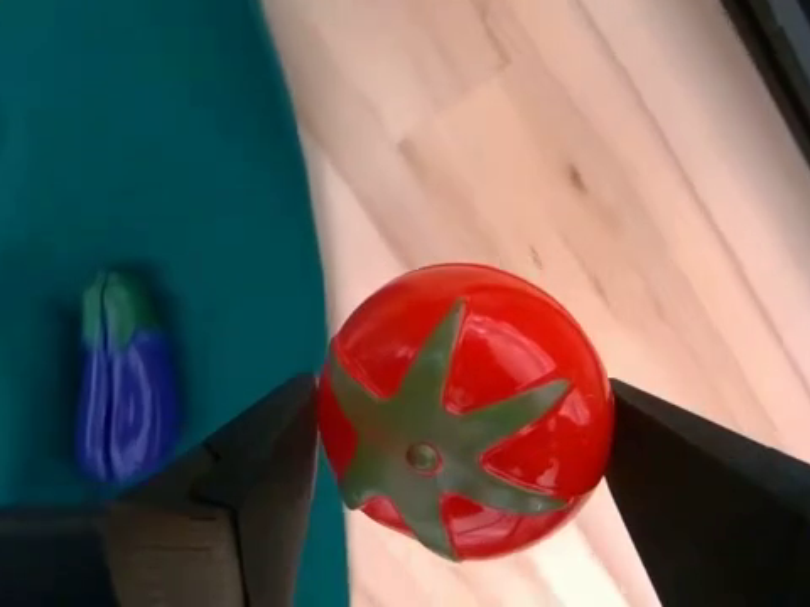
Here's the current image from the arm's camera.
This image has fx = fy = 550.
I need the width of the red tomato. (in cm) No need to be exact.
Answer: The real width of the red tomato is roughly 5 centimeters.
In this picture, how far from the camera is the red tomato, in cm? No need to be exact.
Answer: The distance from the camera to the red tomato is 8 centimeters.
